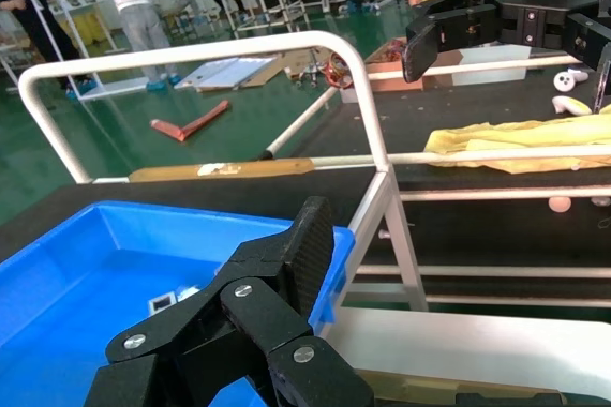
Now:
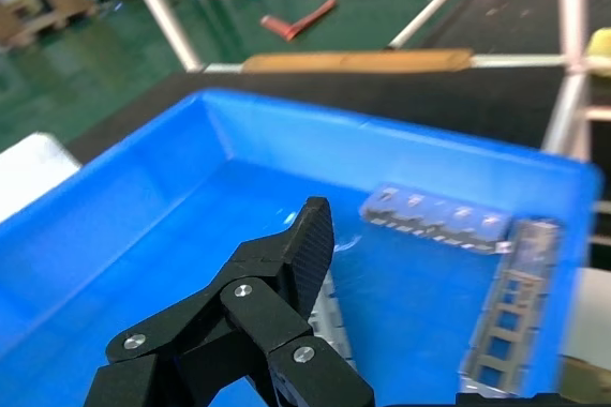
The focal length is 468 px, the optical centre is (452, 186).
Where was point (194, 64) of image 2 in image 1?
[83, 179]
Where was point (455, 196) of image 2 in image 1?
hidden
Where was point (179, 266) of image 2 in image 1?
[78, 325]
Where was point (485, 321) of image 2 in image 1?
hidden
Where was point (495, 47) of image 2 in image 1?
[357, 147]
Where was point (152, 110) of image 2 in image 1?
[46, 219]
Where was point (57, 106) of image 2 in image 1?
out of view
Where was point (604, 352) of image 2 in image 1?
[411, 367]
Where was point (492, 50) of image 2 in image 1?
[354, 150]
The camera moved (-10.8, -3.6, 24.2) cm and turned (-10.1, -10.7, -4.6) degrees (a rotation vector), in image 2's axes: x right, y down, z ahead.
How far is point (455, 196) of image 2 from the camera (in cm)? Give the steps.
Same point in image 1: hidden, so can't triangulate
Estimated depth ≈ 39.1 cm
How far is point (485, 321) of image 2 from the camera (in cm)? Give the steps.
Same point in image 1: hidden, so can't triangulate
Estimated depth ≈ 31.8 cm
